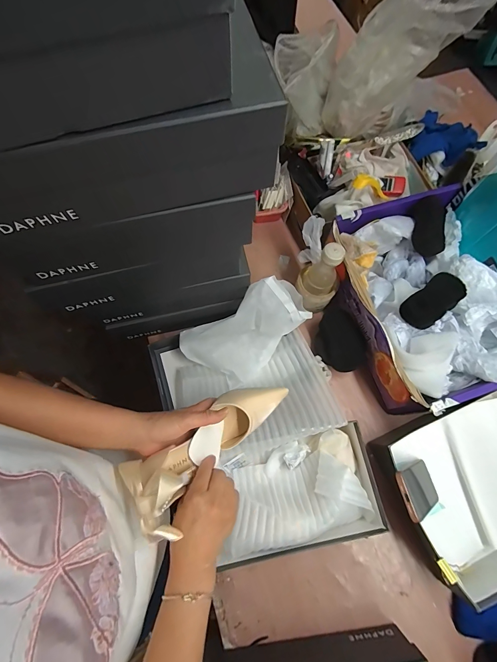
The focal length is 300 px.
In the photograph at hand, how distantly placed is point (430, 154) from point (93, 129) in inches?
30.03

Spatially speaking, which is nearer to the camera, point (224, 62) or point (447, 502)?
point (224, 62)

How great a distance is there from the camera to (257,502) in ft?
1.672

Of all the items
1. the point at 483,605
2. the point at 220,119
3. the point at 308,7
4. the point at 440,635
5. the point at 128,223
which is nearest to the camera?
the point at 220,119

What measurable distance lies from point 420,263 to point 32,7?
2.216ft

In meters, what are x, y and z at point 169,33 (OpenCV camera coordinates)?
(-0.050, -0.188, 0.192)

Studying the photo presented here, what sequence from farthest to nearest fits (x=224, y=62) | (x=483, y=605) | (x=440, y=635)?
(x=440, y=635) > (x=483, y=605) > (x=224, y=62)

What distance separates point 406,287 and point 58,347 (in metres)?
1.460

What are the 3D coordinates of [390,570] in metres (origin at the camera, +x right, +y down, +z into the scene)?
(0.256, 0.433, 0.548)

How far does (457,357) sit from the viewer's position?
0.551 m

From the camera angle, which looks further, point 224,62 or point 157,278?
point 157,278

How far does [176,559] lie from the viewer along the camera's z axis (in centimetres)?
35.6

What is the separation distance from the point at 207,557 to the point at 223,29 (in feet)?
1.639

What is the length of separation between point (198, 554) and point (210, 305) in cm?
40.3

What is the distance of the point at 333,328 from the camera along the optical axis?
0.654 metres

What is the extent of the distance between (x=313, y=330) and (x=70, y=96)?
0.562 m

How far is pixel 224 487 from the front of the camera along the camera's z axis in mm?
405

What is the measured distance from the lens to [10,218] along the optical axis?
11.15 inches

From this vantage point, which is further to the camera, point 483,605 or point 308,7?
point 308,7

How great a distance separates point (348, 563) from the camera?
548 millimetres

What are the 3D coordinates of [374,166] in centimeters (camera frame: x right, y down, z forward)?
(31.6, -41.1, 75.8)

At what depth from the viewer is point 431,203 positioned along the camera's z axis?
0.637 m

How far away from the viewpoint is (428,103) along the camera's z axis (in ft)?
2.439
